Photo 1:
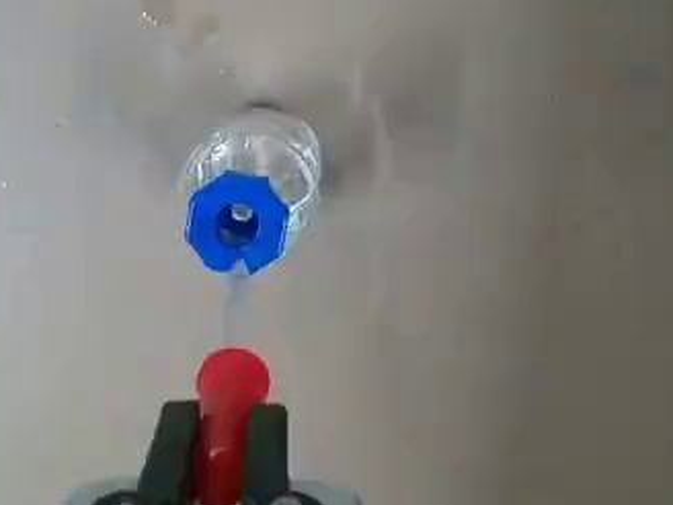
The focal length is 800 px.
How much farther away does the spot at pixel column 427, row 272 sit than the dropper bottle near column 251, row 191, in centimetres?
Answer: 11.6 centimetres
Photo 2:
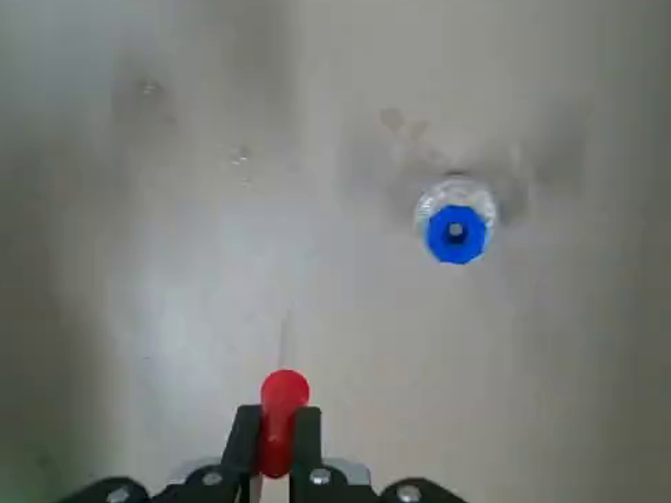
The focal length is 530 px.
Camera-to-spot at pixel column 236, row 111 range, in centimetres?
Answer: 43.9 centimetres
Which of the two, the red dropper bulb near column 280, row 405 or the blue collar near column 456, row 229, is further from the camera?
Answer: the blue collar
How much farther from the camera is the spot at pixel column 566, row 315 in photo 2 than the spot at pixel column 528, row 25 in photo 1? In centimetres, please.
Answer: 6.5 centimetres
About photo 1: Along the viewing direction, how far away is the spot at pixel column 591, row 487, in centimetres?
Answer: 42.1 centimetres
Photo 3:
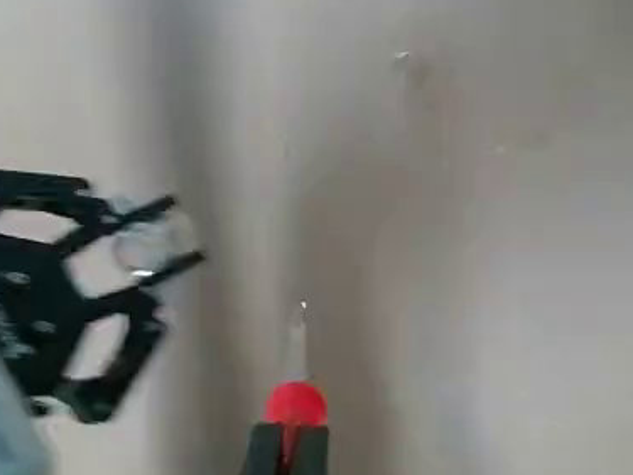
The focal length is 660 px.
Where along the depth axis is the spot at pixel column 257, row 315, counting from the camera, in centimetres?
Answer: 56.9 centimetres
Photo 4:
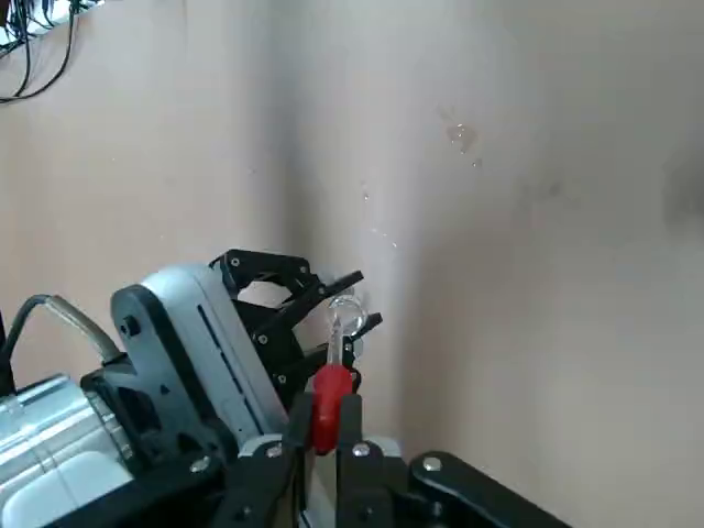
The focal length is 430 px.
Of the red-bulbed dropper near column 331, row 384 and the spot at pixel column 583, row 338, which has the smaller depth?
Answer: the red-bulbed dropper near column 331, row 384
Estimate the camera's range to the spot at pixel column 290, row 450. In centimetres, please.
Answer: 11.3 centimetres
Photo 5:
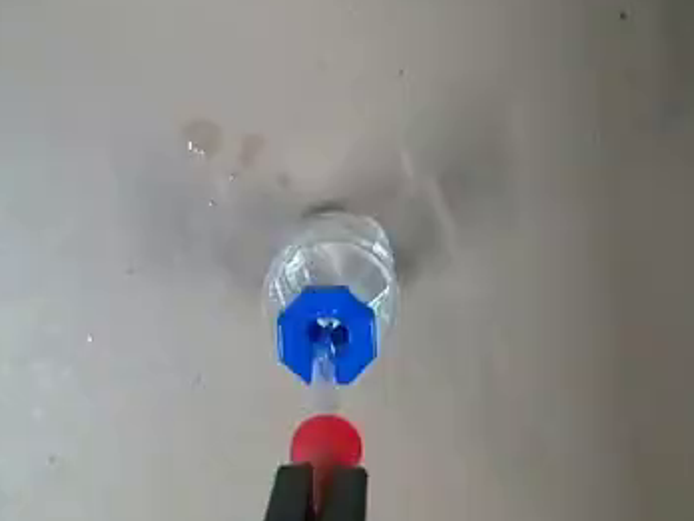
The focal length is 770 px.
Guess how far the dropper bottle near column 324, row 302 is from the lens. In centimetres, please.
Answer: 27.0 centimetres
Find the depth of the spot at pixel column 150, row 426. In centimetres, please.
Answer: 39.4 centimetres
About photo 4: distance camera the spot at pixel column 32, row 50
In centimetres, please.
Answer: 79.6 centimetres
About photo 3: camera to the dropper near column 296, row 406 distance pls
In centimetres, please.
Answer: 16.3 centimetres
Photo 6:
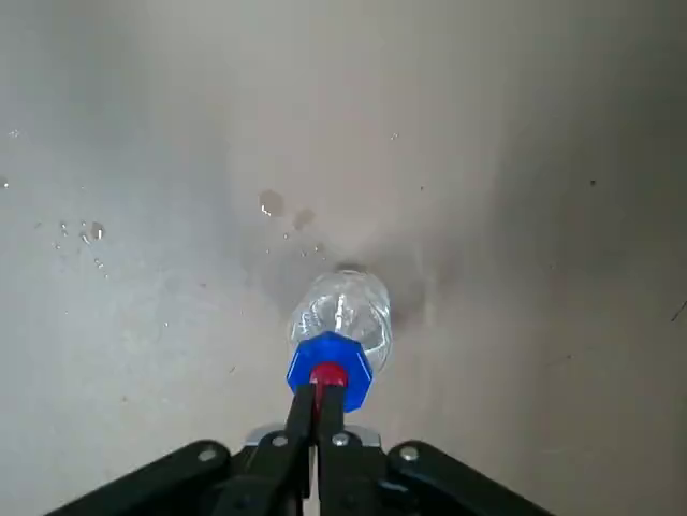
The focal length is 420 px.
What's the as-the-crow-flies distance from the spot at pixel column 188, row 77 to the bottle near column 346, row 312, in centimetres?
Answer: 18.0 centimetres
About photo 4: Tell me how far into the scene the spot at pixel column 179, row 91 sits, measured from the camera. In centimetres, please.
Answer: 61.2 centimetres
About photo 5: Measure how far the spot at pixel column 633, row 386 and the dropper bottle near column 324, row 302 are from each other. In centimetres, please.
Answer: 19.5 centimetres
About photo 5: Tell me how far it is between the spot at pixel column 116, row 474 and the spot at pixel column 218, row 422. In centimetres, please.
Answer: 6.1 centimetres
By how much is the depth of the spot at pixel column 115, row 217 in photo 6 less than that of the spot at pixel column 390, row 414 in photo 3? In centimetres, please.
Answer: 23.8 centimetres
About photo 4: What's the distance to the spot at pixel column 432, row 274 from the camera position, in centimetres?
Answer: 45.7 centimetres
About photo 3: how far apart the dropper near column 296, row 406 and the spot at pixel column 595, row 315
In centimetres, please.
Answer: 32.1 centimetres
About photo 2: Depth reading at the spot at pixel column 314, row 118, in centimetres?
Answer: 42.6 centimetres
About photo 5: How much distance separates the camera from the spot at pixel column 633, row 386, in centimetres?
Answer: 38.3 centimetres
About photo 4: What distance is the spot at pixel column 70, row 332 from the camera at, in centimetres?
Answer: 88.0 centimetres
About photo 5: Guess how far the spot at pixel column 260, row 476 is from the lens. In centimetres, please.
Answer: 40.0 centimetres
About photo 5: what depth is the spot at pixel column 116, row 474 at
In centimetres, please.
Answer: 40.1 centimetres
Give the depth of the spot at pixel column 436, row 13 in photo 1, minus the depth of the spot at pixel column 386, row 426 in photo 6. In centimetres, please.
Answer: 5.9 centimetres
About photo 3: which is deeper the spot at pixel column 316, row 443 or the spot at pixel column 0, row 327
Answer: the spot at pixel column 0, row 327
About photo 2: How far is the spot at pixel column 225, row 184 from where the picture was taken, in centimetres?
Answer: 45.6 centimetres
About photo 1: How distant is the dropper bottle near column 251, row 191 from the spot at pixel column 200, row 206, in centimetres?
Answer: 1.8 centimetres
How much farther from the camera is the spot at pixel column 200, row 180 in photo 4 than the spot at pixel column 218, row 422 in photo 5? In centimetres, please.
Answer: 22.4 centimetres
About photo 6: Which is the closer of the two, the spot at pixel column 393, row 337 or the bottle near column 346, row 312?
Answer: the bottle near column 346, row 312
